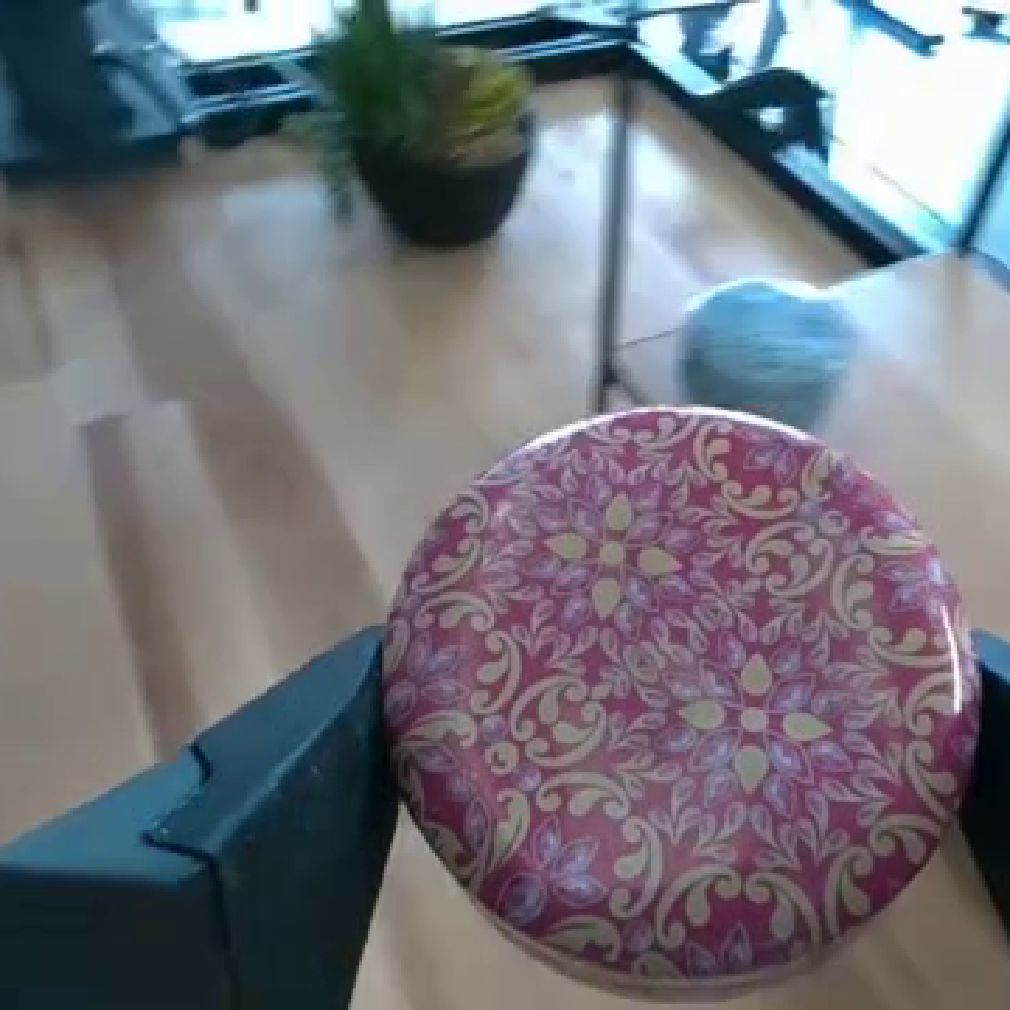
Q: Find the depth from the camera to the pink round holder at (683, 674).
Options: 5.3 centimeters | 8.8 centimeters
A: 8.8 centimeters
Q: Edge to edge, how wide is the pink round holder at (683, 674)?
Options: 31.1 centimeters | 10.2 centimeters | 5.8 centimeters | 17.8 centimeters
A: 5.8 centimeters
